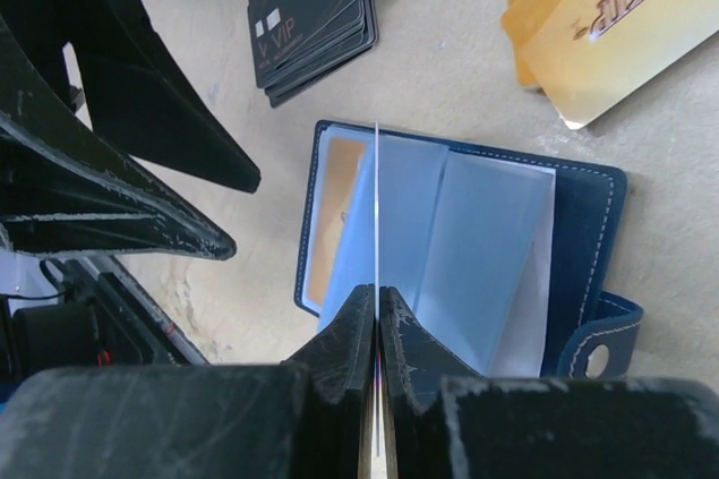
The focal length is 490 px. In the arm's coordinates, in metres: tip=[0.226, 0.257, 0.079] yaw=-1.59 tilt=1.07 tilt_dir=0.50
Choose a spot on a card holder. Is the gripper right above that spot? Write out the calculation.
Card holder: at (587, 340)
Going straight down, the gripper lands at: (462, 289)
Error right in the picture ~ 0.051 m
Error up in the picture ~ -0.010 m
Picture right, in the arm's axes = (cos(yaw), sin(yaw)) = (cos(-1.59), sin(-1.59)) = (-0.019, -1.000)
Picture up, in the arm's axes = (-sin(yaw), cos(yaw)) = (1.000, -0.019)
Move = error right * picture right + error up * picture up = 0.051 * (-0.019, -1.000) + (-0.010) * (1.000, -0.019) = (-0.011, -0.051) m
Target = tip + move = (0.226, 0.257) + (-0.011, -0.051) = (0.215, 0.206) m
Length of the move = sqrt((-0.011)**2 + (-0.051)**2) = 0.052 m
Lined up (within 0.02 m)? 0.052 >= 0.02, so no
